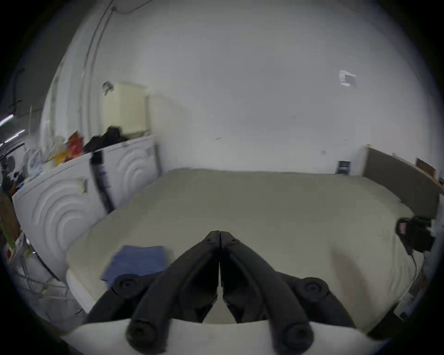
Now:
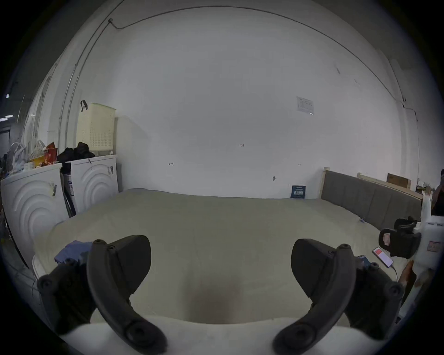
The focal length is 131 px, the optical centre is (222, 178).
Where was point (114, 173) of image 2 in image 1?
[152, 155]
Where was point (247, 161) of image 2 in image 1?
[298, 134]
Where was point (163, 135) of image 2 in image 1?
[206, 109]
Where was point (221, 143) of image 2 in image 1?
[272, 115]
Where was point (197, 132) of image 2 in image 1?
[244, 104]
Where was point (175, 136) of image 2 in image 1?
[220, 109]
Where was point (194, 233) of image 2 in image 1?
[269, 213]
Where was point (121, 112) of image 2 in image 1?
[153, 90]
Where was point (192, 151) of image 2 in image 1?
[241, 124]
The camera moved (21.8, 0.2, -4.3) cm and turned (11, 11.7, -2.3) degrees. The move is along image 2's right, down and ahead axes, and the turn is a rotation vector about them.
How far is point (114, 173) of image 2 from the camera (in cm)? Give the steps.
Same point in image 1: (152, 155)
Lens distortion: too large to triangulate
Depth by eye ≈ 100.9 cm
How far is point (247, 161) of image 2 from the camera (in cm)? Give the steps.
Same point in image 1: (298, 134)
Lens distortion: too large to triangulate
Depth by eye ≈ 116.3 cm
